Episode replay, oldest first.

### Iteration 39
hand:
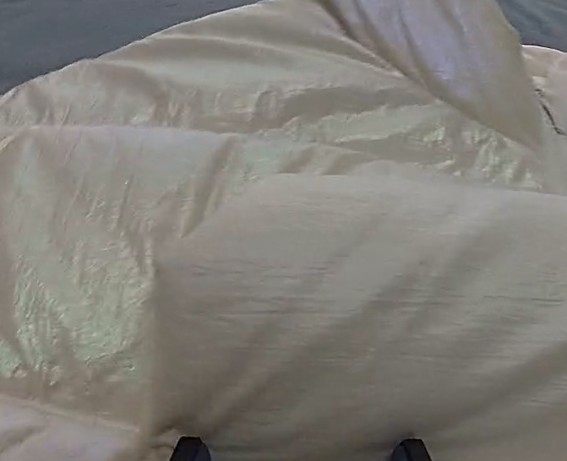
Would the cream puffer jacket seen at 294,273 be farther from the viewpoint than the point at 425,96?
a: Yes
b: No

b

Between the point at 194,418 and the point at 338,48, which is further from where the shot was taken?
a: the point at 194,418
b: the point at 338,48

b

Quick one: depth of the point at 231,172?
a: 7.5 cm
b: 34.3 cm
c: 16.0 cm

c

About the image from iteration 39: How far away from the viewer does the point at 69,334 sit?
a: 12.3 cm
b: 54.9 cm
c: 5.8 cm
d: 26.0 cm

a


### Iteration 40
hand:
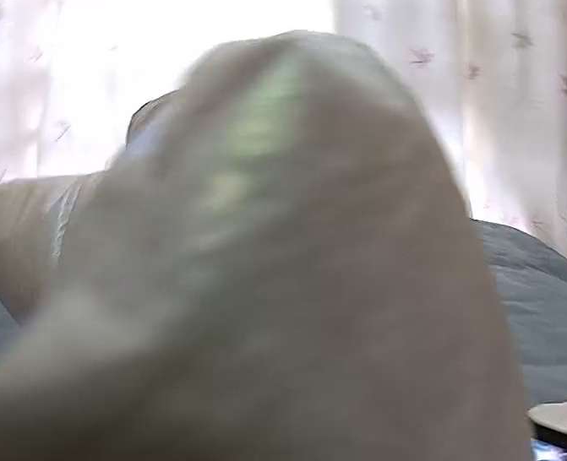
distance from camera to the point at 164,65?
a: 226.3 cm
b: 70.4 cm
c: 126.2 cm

c


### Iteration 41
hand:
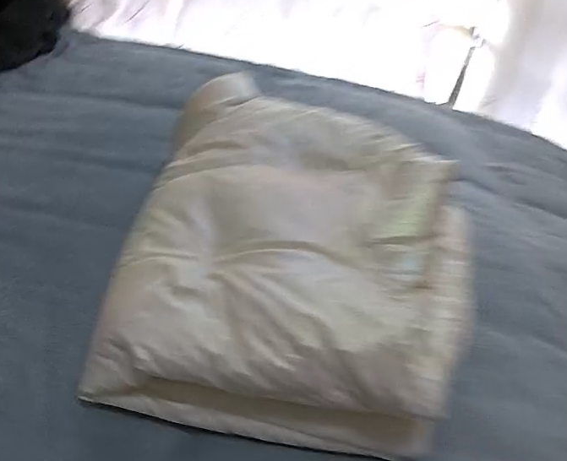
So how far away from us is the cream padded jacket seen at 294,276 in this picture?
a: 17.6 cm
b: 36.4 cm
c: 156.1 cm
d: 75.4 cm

b

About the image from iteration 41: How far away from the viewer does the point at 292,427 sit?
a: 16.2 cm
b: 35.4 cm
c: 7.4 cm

b

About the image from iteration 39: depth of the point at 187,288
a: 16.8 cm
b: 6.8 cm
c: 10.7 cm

c

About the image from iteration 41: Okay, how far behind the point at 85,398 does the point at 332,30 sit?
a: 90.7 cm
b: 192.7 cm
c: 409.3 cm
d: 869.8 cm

a

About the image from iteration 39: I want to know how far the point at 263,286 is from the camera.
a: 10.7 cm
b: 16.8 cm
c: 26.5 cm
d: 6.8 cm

a

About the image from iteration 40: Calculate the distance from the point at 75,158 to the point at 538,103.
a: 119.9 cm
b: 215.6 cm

a

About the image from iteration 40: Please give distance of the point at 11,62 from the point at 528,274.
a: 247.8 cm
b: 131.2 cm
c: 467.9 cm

b

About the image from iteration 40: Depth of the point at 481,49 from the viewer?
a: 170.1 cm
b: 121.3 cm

b

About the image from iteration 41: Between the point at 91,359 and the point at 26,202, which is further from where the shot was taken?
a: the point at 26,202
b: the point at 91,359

a

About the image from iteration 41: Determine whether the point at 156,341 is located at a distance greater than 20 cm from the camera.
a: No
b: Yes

b

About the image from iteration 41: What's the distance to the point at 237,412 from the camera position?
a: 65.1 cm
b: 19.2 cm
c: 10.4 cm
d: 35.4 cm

d

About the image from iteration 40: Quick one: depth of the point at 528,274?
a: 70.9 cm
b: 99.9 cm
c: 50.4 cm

a

